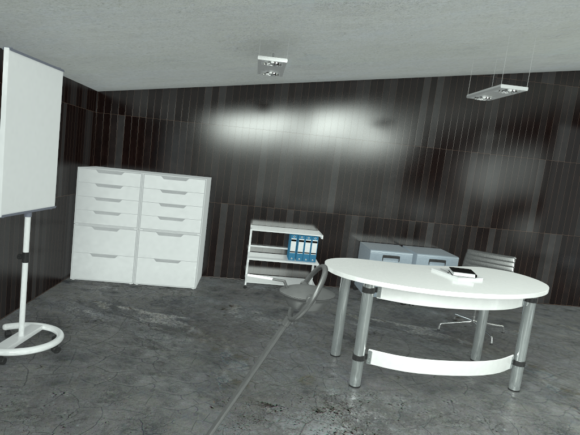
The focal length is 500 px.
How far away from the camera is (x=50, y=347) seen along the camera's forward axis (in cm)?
326

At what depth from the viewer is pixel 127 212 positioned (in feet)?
16.8

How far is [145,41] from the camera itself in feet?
11.4

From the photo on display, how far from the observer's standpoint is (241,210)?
19.1 ft

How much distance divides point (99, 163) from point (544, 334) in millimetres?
4996

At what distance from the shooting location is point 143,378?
123 inches

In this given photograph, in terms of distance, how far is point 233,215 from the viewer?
581 cm

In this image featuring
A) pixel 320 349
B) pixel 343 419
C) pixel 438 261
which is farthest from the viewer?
pixel 438 261

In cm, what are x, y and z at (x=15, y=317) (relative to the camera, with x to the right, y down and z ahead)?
(-216, 79, 395)

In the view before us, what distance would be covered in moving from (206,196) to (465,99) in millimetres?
3190

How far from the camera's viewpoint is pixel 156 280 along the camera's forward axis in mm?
5258

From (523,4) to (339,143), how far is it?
2.88m

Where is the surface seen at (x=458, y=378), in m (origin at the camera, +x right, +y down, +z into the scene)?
(1.22, 1.17, 3.63)

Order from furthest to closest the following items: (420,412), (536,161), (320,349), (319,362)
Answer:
1. (536,161)
2. (320,349)
3. (319,362)
4. (420,412)

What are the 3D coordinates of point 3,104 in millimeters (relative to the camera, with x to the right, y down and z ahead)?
(-1614, -637, 2831)

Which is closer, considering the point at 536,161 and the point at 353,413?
the point at 353,413

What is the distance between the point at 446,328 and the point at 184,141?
3.41 m

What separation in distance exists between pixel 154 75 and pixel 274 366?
116 inches

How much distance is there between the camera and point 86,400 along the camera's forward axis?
9.20ft

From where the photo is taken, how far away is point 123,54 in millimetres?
3838

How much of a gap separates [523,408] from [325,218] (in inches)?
122

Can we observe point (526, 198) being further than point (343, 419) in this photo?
Yes

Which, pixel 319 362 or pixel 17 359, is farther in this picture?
pixel 319 362
